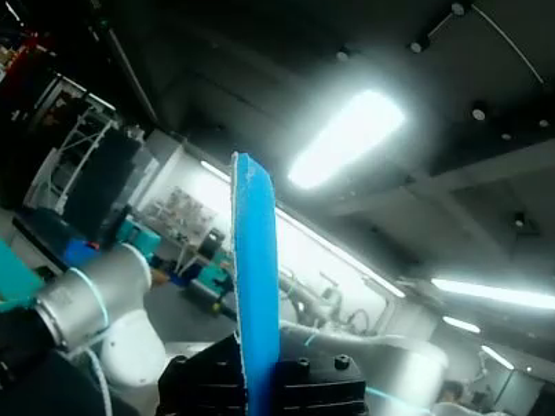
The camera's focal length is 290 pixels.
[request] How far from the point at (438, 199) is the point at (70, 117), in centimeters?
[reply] Estimated: 584.1 cm.
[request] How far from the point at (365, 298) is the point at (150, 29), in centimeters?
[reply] Estimated: 632.0 cm.
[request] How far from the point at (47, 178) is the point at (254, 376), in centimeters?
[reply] Estimated: 493.1 cm.
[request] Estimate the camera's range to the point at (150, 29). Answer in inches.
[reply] 129.9 in, roughly.
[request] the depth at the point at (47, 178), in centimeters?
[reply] Roughly 346.5 cm from the viewpoint.
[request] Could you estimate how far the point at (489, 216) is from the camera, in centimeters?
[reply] It's about 294.5 cm away.
